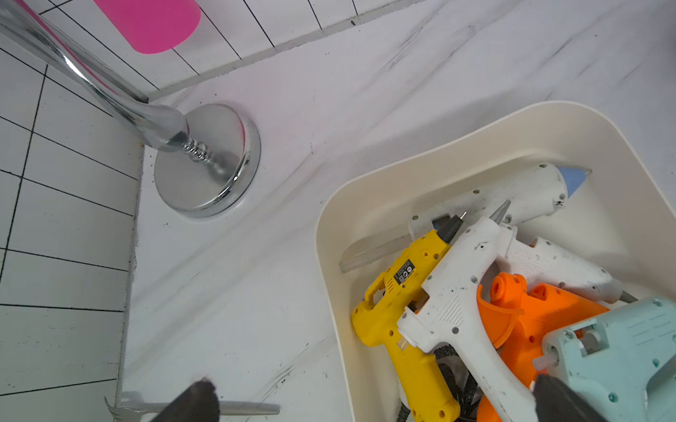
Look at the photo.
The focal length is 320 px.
Depth comparison of the white glue gun located at (465, 313) and the metal fork located at (249, 408): the farther is the metal fork.
In this photo, of the pale-blue glue gun located at (630, 359) and the spot at pixel (8, 384), the more distant one is the spot at pixel (8, 384).
The camera sees the orange glue gun located at (534, 313) at a depth of 22 cm.
The spot at pixel (280, 57) and the spot at pixel (598, 340) differ in depth, and the closer of them is the spot at pixel (598, 340).
Measured from the camera, the spot at pixel (517, 327) is 22 cm away.
Of the spot at pixel (633, 18) and the spot at pixel (226, 109), the one with the larger depth is the spot at pixel (226, 109).
Measured in 3D, the distance from the pale-blue glue gun located at (630, 359) to the white glue gun located at (465, 313) is 10 cm.
